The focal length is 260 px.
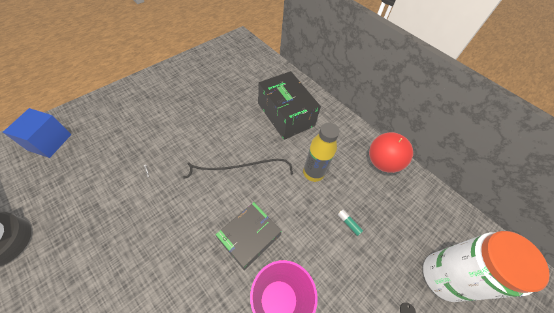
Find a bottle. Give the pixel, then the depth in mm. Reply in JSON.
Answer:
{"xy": [321, 152], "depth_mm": 437}

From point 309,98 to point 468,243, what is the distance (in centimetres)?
36.1

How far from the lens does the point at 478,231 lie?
489mm

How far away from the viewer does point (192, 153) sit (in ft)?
1.766

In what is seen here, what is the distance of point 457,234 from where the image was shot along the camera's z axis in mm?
484

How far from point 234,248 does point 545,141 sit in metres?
0.628

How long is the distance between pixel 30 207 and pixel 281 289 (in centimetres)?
45.6

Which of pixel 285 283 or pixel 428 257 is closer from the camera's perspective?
pixel 285 283

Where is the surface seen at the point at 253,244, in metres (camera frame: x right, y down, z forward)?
(-0.038, 0.141, 0.422)

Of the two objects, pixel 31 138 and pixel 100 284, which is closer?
pixel 100 284

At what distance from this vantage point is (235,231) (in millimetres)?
432

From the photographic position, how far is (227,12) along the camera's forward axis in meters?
2.427

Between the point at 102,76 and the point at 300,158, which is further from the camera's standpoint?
the point at 102,76

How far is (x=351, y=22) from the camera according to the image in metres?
0.700

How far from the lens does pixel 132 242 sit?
1.445 feet

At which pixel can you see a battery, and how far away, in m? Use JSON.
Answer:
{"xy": [350, 222], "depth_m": 0.469}

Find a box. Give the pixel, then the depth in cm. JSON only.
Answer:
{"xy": [287, 104], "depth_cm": 53.5}

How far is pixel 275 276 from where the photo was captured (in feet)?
1.295

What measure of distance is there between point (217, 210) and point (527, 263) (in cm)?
43.8

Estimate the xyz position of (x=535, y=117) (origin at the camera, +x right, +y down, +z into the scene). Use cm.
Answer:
(49.9, -7.5, 51.0)
